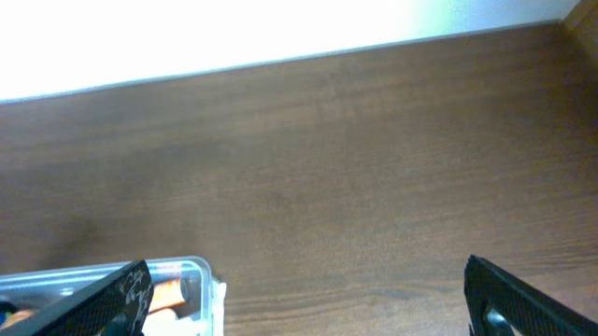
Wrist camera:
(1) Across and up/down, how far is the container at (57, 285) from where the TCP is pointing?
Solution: left 27 cm and down 19 cm
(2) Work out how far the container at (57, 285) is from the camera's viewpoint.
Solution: 33 cm
